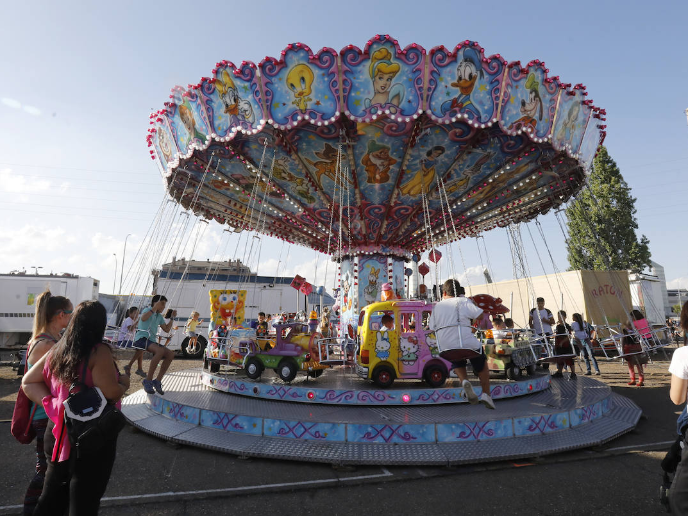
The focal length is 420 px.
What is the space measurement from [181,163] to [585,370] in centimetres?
1380

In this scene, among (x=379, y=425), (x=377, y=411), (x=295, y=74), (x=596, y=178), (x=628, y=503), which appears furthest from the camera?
(x=596, y=178)

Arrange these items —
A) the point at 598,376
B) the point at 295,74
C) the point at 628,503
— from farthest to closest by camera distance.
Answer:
the point at 598,376, the point at 295,74, the point at 628,503

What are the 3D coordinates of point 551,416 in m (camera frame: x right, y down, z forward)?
(2.76, 2.11, 5.38)

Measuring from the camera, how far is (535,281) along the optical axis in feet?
64.9

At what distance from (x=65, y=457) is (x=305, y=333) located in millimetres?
6253

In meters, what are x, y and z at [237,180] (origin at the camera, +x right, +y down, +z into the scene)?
(-2.72, -2.00, 10.95)

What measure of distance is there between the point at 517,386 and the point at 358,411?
3000 mm

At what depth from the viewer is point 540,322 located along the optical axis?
9.87 meters

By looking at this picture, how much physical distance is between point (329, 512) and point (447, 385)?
15.3 feet

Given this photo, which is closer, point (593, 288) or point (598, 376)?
point (598, 376)

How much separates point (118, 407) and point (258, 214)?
1063 cm

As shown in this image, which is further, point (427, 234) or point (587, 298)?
point (587, 298)

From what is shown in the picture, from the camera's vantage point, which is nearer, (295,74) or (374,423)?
(374,423)

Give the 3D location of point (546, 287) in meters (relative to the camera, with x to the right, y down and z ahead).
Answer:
(9.59, 1.39, 19.07)

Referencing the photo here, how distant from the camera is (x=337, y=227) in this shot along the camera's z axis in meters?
12.3

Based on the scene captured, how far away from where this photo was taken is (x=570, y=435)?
5263 mm

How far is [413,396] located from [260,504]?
3471mm

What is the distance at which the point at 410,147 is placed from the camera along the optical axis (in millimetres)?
8408

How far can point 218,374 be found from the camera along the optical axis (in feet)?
29.0

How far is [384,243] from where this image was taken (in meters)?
12.0

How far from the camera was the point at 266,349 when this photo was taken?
8.51 meters

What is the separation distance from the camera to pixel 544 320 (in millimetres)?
9577
